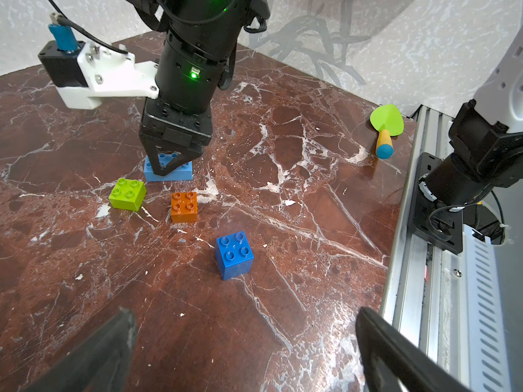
**lateral delta fingertips to the orange brick at <184, 206>
[meters]**
Left by 0.08 m.

**How far must you still advance to be level with the dark-blue brick at <234, 253> in meters?**
Approximately 0.11 m.

**Which way is the dark-blue brick at <234, 253> from the fingertips, left or right, and how far in meters?**
Left by 0.01 m.

**Let me know the depth of the orange brick at <184, 206>. [meters]**
Approximately 0.27 m.

